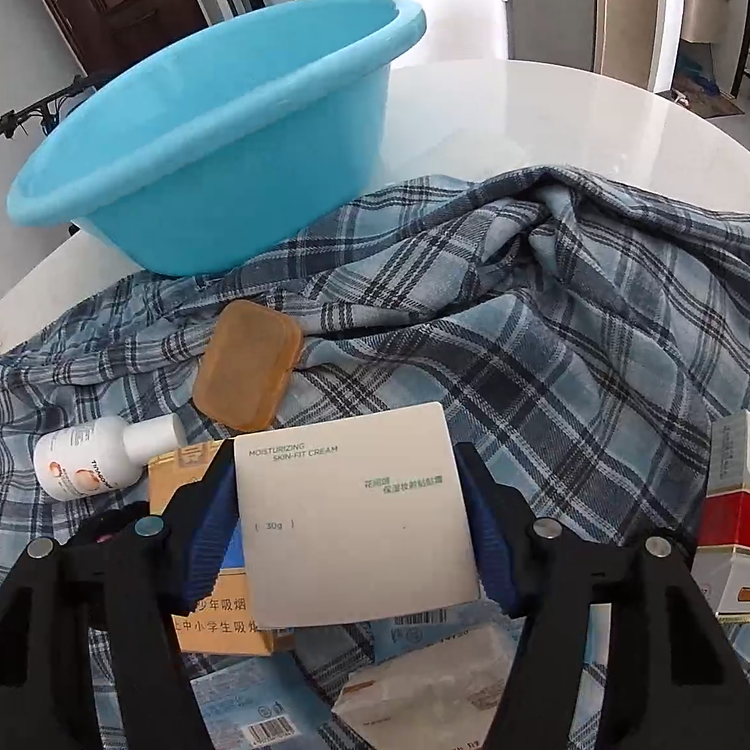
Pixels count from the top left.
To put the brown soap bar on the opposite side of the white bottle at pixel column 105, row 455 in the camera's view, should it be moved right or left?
left
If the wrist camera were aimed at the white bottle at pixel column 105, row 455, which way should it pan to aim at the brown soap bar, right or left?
right
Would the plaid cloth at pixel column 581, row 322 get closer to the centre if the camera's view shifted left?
no
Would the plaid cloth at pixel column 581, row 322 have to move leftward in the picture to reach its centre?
yes
